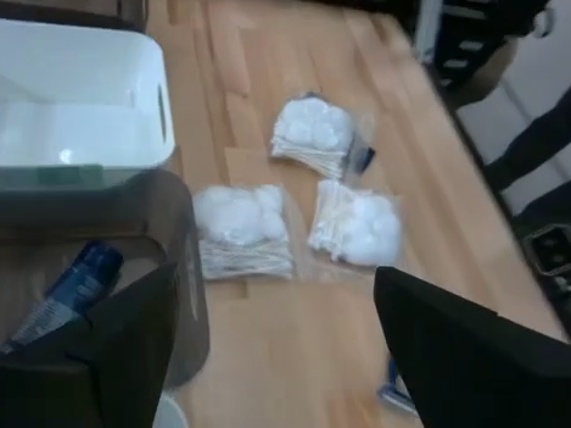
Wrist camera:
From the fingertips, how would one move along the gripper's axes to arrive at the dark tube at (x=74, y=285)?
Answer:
left by 0.124 meters; down by 0.081 meters; forward by 0.134 meters
